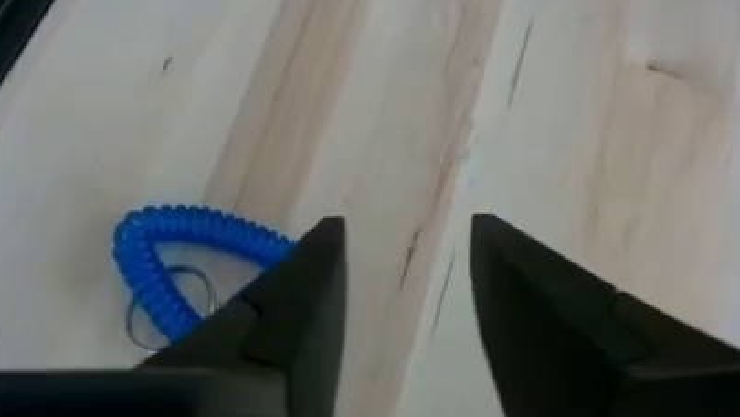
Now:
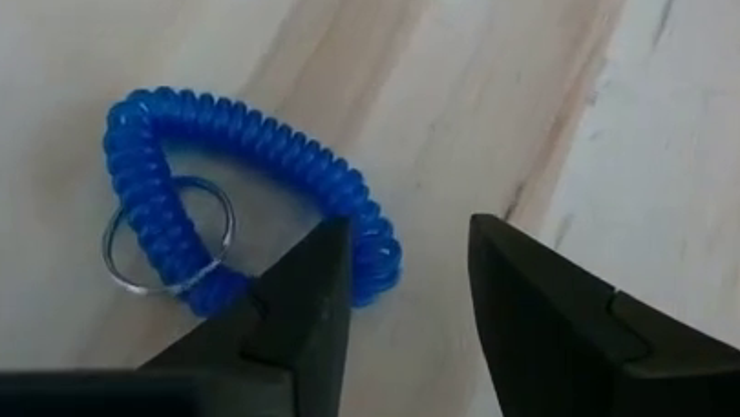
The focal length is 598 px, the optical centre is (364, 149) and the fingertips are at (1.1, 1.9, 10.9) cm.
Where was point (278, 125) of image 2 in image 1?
[235, 218]
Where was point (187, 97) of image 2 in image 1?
[166, 210]
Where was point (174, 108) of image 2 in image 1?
[159, 220]
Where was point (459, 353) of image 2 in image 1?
[389, 368]
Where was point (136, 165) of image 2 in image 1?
[140, 267]
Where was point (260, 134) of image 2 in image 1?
[223, 227]
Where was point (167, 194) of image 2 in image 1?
[164, 283]
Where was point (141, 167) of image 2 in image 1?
[143, 268]
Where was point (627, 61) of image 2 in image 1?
[488, 119]
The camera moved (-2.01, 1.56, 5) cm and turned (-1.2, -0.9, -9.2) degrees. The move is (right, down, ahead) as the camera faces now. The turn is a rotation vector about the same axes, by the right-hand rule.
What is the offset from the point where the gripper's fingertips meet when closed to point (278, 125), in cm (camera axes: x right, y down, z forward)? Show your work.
In image 1: (235, 218)
Lens distortion: small
Corrected for the turn = (235, 218) rotated by (1.2, 0.9, 9.2) degrees = (237, 185)
Parallax in y = 185 - 125 = 60 px
Pixels from centre = 185 - 149 = 36 px
Depth = (focal length · move down - pixels from centre · move ahead) / parallax = (598 · 1.56 - 36 · 5) / 60 = (932.88 - 180) / 60 = 752.88 / 60 = 12.5 cm
Right of the camera = (x - centre x) · depth / focal length = (278 - 364) · 12.5 / 598 = -1.8 cm
Down from the camera = (y - centre y) · depth / focal length = (125 - 149) · 12.5 / 598 = -0.5 cm
From the fingertips = (right, down, depth) - fingertips = (-1.8, -0.5, 12.5) - (1.1, 1.9, 10.9) = (-2.9, -2.4, 1.6) cm
Would closing now pinch that exact spot? no
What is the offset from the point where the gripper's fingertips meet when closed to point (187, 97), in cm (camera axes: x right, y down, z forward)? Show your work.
In image 1: (166, 210)
Lens distortion: small
Corrected for the turn = (166, 210) rotated by (1.2, 0.9, 9.2) degrees = (170, 166)
Parallax in y = 166 - 97 = 69 px
Pixels from centre = 166 - 149 = 17 px
Depth = (focal length · move down - pixels from centre · move ahead) / parallax = (598 · 1.56 - 17 · 5) / 69 = (932.88 - 85) / 69 = 847.88 / 69 = 12.3 cm
Right of the camera = (x - centre x) · depth / focal length = (187 - 364) · 12.3 / 598 = -3.6 cm
Down from the camera = (y - centre y) · depth / focal length = (97 - 149) · 12.3 / 598 = -1.1 cm
From the fingertips = (right, down, depth) - fingertips = (-3.6, -1.1, 12.3) - (1.1, 1.9, 10.9) = (-4.7, -3.0, 1.4) cm
Would closing now pinch that exact spot? no
